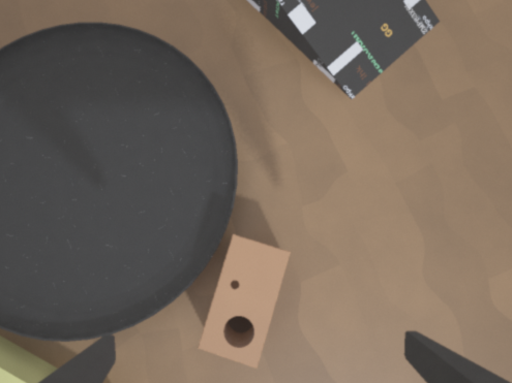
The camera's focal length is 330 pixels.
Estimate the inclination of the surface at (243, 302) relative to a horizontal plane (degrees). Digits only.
0
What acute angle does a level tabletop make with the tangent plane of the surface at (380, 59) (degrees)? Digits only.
17
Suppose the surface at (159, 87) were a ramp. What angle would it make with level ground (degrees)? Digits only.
2
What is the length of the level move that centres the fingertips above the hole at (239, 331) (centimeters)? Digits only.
1
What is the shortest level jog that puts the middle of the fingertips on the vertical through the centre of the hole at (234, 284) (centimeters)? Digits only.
2
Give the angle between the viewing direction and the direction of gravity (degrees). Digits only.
13
